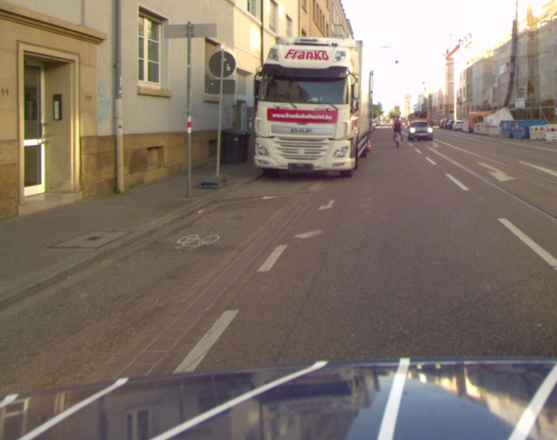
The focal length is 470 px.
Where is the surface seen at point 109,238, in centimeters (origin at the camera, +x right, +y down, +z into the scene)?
(-211, 17, 734)

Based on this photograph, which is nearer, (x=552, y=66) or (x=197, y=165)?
(x=197, y=165)

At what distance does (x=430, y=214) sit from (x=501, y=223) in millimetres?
1349

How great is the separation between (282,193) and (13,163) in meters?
4.93

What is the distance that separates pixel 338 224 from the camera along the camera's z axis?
774cm

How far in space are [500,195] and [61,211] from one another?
7.80 meters

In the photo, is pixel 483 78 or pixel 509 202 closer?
pixel 509 202

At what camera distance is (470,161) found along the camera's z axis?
1616 centimetres

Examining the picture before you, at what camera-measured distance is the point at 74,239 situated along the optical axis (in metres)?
7.29

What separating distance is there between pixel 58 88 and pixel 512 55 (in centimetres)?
4095

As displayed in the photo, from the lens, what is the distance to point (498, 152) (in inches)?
807

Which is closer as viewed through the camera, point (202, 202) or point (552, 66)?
point (202, 202)

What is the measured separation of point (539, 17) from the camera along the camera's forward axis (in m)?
36.9

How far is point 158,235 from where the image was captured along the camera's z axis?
7.42 metres

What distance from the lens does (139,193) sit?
434 inches

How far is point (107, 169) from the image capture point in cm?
996

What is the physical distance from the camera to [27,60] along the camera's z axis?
781cm

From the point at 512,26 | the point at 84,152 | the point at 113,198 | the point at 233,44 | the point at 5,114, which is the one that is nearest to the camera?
the point at 5,114

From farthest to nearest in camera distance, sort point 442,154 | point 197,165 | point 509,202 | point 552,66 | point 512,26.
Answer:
point 512,26
point 552,66
point 442,154
point 197,165
point 509,202

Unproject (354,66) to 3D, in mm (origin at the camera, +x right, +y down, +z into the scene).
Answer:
(2101, -4210, 12620)

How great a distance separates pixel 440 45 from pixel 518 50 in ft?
25.8

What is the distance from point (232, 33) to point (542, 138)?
81.1ft

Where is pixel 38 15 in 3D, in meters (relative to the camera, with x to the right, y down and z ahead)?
(-3.56, -3.19, 8.00)
